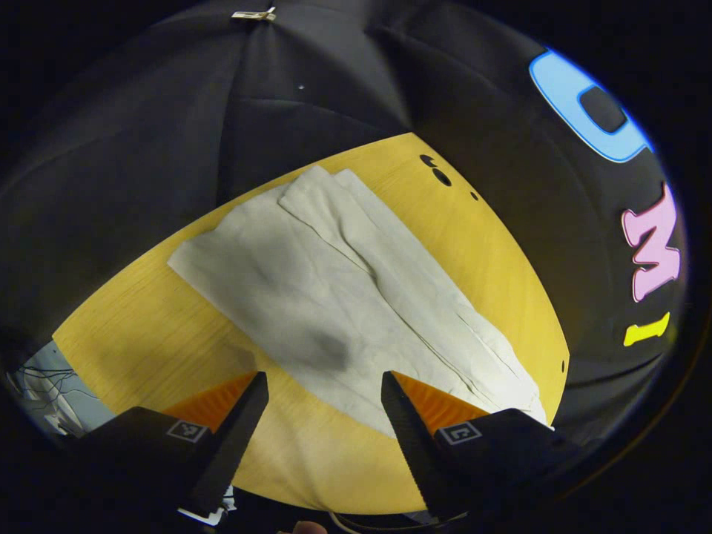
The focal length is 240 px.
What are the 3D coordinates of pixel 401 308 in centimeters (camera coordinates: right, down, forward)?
(4.6, 4.6, 23.0)

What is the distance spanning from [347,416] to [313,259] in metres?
0.155

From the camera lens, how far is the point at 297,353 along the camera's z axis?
161 mm

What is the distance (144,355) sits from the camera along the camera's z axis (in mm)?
101

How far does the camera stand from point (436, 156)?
1.765 ft

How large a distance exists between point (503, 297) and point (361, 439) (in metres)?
0.368

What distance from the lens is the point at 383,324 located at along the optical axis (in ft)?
0.697

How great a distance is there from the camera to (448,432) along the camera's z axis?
6.4 cm

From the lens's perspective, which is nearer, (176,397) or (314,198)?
(176,397)

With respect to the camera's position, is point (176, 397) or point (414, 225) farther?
point (414, 225)

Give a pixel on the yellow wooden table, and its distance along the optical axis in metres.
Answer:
[151,334], 0.111 metres

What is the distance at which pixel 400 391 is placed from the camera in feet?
0.366

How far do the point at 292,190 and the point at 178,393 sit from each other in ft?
0.717

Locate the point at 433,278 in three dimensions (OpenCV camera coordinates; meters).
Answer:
(0.093, 0.015, 0.274)

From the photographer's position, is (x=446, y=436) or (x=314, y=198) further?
(x=314, y=198)

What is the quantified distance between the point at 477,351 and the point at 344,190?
0.930 feet

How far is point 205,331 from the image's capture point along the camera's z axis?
134mm

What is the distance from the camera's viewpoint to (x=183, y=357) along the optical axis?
11.8 centimetres
